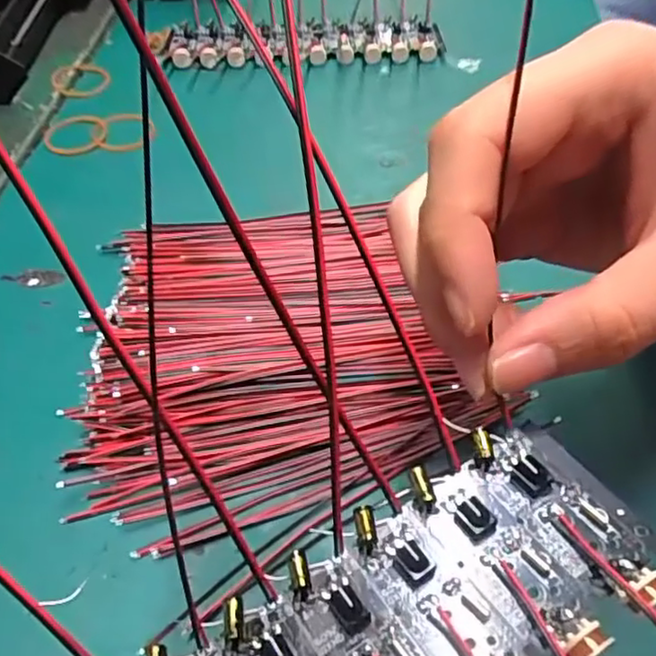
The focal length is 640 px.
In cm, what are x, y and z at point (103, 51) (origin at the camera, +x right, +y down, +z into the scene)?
(-13.5, -16.6, 39.0)

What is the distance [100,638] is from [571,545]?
13.0 cm

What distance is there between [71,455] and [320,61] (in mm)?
274

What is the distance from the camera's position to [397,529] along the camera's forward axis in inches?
5.25

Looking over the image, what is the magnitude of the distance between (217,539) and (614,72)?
0.160 metres

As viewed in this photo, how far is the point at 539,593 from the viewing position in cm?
12.2

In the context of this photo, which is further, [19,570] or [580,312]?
[19,570]

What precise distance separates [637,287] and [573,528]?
0.051 metres

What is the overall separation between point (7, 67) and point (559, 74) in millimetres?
300

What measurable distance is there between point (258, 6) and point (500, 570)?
470mm

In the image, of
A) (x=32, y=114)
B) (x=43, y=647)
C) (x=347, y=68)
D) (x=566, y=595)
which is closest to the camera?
(x=566, y=595)

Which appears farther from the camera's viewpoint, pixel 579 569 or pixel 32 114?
pixel 32 114

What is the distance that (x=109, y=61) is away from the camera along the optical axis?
37.9cm

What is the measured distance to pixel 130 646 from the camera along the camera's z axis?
175mm

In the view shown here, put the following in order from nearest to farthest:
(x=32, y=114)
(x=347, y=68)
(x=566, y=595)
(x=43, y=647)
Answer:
(x=566, y=595)
(x=43, y=647)
(x=32, y=114)
(x=347, y=68)

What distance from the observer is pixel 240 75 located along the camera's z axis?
1.216 ft

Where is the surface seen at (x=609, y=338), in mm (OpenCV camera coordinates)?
(58, 2, 135)

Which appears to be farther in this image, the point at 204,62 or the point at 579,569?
the point at 204,62

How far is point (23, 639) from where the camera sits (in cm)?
17.6

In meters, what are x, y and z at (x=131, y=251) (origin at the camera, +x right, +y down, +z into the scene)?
(-0.083, -0.032, 0.269)

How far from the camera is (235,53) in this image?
0.372m

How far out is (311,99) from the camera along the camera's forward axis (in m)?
0.355

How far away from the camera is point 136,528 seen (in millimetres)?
196
